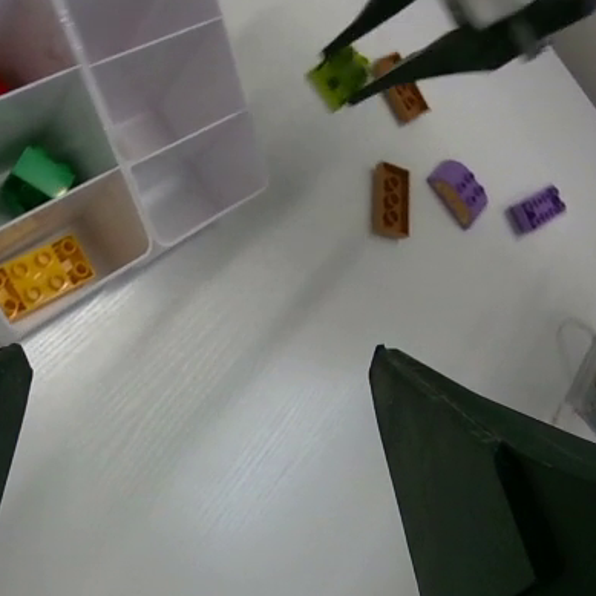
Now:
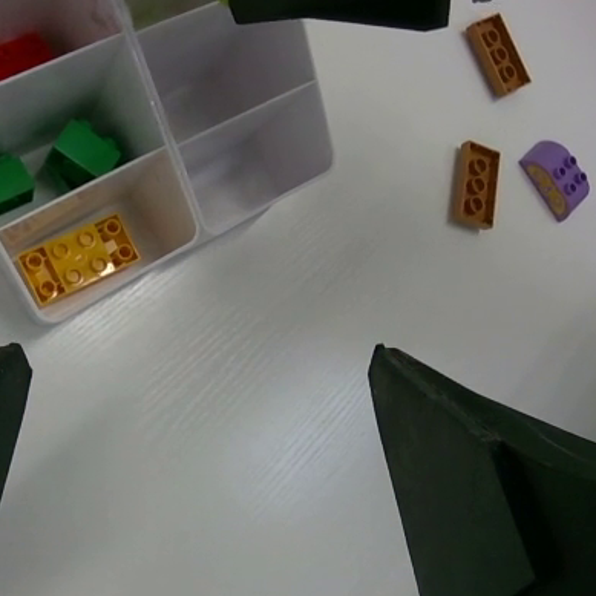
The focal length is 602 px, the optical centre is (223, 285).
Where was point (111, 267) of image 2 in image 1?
[68, 284]
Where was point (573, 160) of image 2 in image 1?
[472, 175]
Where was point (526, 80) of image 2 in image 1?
[426, 108]
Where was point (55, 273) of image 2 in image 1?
[16, 292]
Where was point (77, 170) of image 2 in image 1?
[34, 194]
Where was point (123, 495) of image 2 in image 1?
[91, 502]
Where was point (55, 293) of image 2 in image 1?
[16, 311]
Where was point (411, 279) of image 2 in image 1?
[342, 286]
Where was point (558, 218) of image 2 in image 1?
[464, 226]
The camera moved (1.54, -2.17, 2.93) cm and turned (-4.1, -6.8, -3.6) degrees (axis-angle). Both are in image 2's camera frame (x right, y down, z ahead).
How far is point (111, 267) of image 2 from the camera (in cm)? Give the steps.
In image 1: (68, 284)
Lens distortion: small
Corrected for the turn = (68, 284) rotated by (4.1, 6.8, 3.6) degrees = (144, 234)
Parallax in x = 144 - 111 = 33 px
Pixels from centre = 144 - 223 = -79 px
Depth = (focal length * move right - pixels from centre * move ahead) / parallax = (602 * 1.54 - (-79) * 2.93) / 33 = (927.08 - (-231.47)) / 33 = 1158.55 / 33 = 35.1 cm
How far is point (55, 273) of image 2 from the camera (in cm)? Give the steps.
In image 1: (16, 292)
Lens distortion: small
Corrected for the turn = (16, 292) rotated by (4.1, 6.8, 3.6) degrees = (94, 239)
Parallax in x = 94 - 55 = 39 px
Pixels from centre = 94 - 223 = -129 px
Depth = (focal length * move right - pixels from centre * move ahead) / parallax = (602 * 1.54 - (-129) * 2.93) / 39 = (927.08 - (-377.97)) / 39 = 1305.05 / 39 = 33.5 cm
